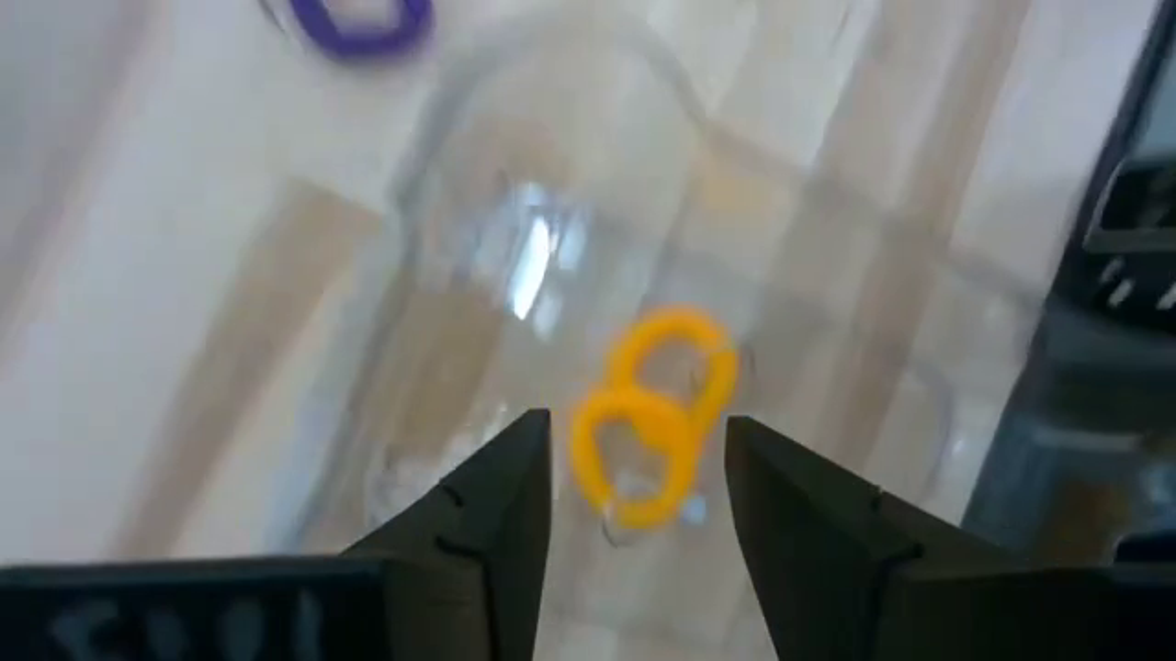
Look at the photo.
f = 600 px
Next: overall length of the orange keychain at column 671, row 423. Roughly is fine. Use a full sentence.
Based on the photo, the length of the orange keychain at column 671, row 423 is estimated at 3in.

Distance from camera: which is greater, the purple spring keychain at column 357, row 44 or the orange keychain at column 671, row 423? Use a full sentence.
Of the purple spring keychain at column 357, row 44 and the orange keychain at column 671, row 423, the more distant from the viewpoint is the orange keychain.

